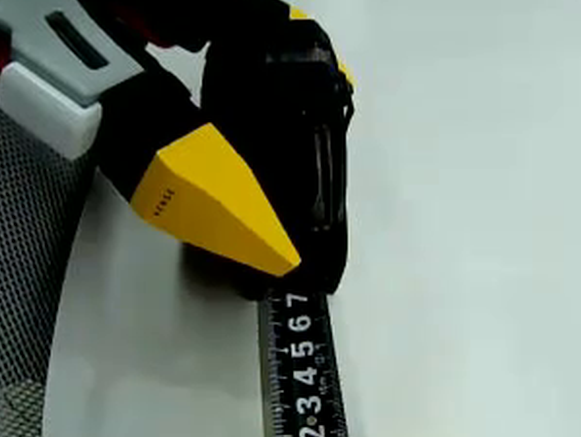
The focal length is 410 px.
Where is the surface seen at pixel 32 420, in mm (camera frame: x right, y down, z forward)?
(-125, 91, 149)

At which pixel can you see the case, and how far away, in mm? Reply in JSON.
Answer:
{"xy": [286, 164], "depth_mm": 124}

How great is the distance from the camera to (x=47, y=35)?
0.09 meters

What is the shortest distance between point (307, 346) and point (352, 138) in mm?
127

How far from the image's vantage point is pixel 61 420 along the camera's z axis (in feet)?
0.45

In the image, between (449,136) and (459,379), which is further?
(449,136)

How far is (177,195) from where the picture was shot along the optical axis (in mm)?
109

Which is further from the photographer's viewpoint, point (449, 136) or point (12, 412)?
point (449, 136)

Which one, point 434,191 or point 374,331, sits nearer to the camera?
point 374,331

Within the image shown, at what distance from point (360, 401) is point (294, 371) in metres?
0.03

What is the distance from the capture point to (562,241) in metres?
0.17

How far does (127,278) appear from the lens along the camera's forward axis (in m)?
0.18

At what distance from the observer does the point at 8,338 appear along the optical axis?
16.1 centimetres

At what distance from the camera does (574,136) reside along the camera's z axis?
0.21 metres

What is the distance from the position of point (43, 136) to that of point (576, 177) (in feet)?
0.80

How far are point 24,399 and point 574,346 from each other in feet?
0.82

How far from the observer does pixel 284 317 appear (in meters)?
0.14

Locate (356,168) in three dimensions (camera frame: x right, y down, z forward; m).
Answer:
(0.033, -0.025, 0.203)
